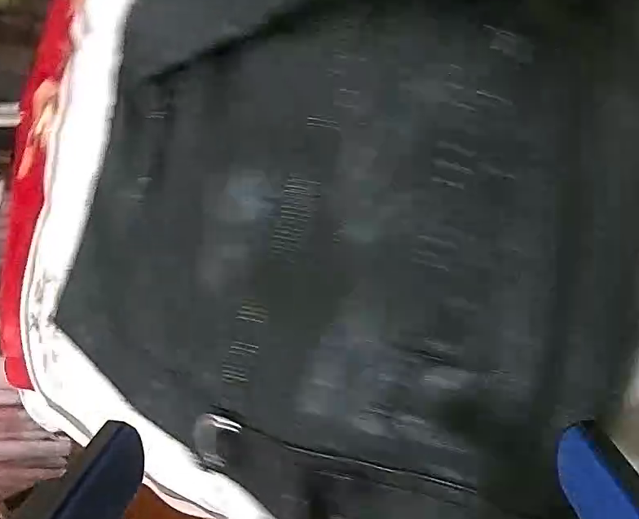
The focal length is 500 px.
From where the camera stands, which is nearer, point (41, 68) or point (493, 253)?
point (493, 253)

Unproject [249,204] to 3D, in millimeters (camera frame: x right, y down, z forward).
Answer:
(-36, -28, 253)

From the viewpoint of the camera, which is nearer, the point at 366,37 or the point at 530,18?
the point at 530,18

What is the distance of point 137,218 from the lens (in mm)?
350

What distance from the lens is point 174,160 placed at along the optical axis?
323 mm

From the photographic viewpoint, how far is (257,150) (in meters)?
0.26

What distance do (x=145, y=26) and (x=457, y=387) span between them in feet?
1.21

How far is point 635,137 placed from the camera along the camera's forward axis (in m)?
0.13

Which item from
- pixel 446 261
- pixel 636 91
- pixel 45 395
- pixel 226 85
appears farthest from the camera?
pixel 45 395

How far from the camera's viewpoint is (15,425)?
1642 millimetres

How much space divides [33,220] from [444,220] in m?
0.64

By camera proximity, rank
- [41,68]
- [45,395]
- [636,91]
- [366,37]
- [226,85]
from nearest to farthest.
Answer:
1. [636,91]
2. [366,37]
3. [226,85]
4. [45,395]
5. [41,68]

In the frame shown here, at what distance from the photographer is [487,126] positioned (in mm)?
162

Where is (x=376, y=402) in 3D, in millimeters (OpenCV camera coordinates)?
(21, 53, 178)

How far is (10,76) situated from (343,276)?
65.70 inches

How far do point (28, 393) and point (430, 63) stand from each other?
68.0cm

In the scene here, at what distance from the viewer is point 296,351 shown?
0.21m

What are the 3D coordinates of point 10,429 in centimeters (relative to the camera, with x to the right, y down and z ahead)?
(-124.4, 66.2, 161.9)

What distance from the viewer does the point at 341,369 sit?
0.629ft

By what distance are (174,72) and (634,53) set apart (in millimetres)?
306

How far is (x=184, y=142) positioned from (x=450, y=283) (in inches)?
8.73

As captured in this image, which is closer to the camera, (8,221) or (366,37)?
(366,37)

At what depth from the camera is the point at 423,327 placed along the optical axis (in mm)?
170
